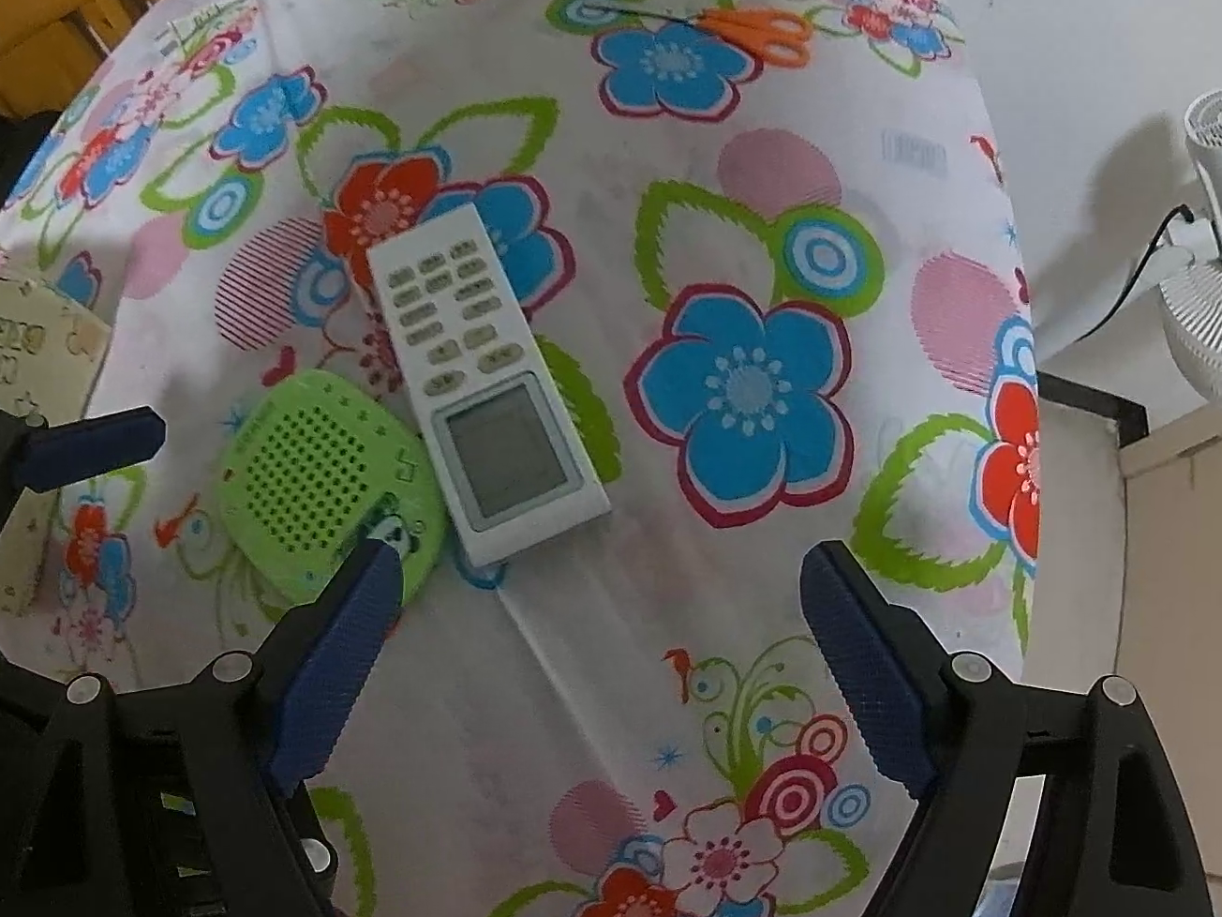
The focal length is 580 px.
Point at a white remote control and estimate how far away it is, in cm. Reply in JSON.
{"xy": [513, 469], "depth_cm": 16.5}
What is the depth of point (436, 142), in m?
0.237
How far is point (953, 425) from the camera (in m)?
0.183
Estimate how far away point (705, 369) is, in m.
0.193
